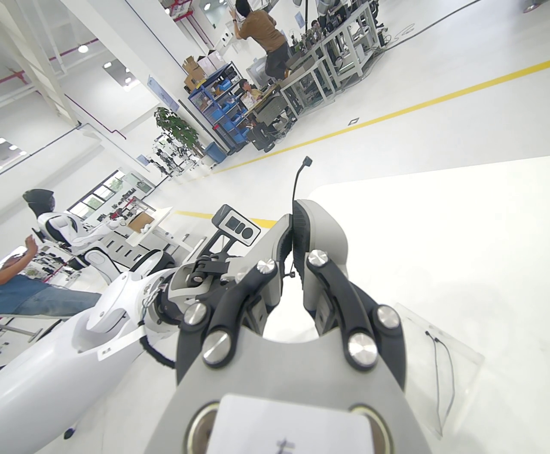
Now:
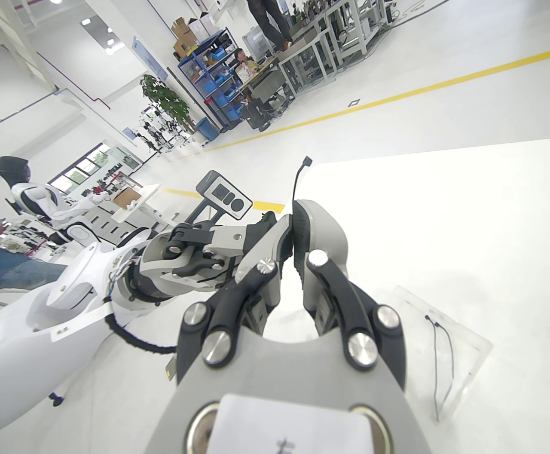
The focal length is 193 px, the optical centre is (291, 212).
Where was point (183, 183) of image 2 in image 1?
[193, 205]
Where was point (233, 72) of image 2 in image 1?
[238, 100]
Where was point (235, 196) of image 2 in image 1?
[245, 225]
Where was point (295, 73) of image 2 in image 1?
[296, 97]
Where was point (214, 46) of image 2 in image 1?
[220, 78]
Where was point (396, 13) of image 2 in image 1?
[388, 37]
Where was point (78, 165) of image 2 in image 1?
[95, 192]
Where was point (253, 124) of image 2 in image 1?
[258, 146]
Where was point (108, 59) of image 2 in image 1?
[125, 95]
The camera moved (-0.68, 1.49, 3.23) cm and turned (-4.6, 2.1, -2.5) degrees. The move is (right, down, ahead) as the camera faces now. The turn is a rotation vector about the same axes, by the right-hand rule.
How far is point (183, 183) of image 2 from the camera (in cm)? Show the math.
In image 1: (193, 205)
Lens distortion: small
Without the rotation = (193, 205) rotated by (4.6, -2.1, 2.5) degrees = (184, 185)
Parallax in y = 185 - 183 = 2 px, too small to triangulate
Depth ≈ 380.4 cm
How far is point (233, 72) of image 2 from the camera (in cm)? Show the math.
In image 1: (238, 100)
Lens distortion: small
Without the rotation = (238, 100) rotated by (4.6, -2.1, 2.5) degrees = (233, 74)
Parallax in y = 74 - 72 = 2 px, too small to triangulate
Depth ≈ 393.9 cm
